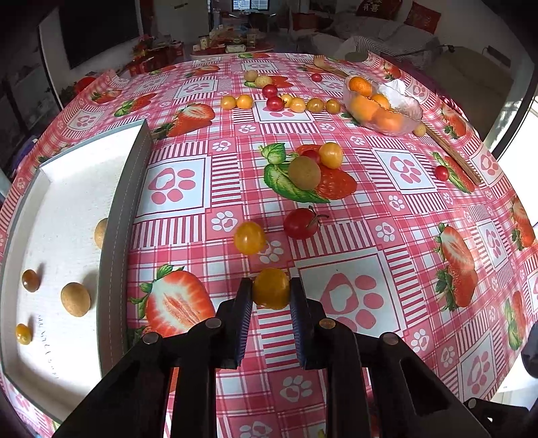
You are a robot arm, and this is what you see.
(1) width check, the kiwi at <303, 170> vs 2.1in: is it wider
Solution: No
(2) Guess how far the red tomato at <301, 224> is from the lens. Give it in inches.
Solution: 5.3in
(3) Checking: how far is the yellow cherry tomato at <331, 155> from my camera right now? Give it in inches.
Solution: 6.8in
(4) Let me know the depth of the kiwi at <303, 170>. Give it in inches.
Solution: 6.1in
